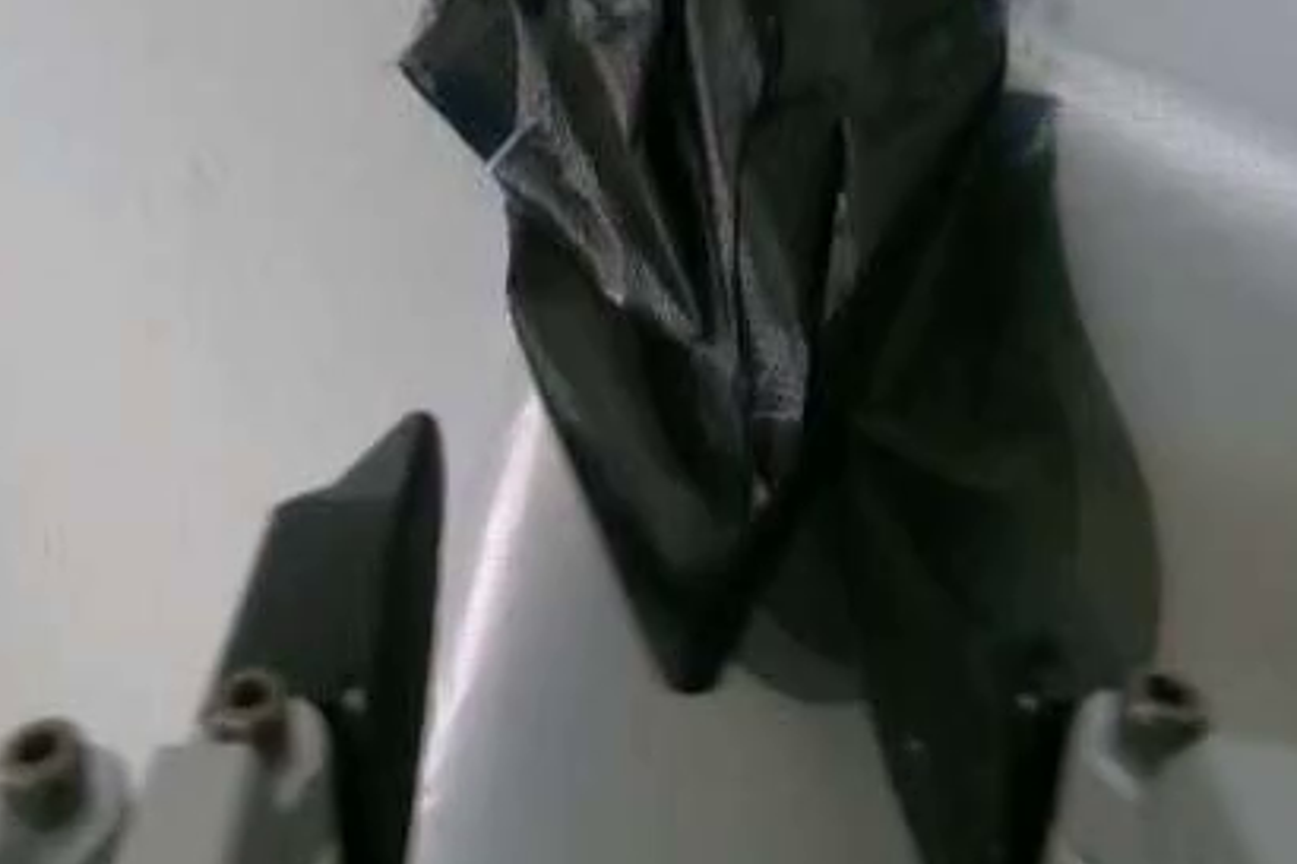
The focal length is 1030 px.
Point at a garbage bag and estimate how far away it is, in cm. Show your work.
Pixel: (795, 321)
Endpoints: (544, 401), (1052, 213)
Apparent size = sqrt((1052 - 544)^2 + (401 - 213)^2) = 542 px
Real size ≈ 6.0 cm
Depth = focal length * real size / apparent size = 1030 * 6.0 / 542 = 11.4 cm
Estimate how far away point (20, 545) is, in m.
0.287
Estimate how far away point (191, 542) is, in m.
0.250
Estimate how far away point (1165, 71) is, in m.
0.126
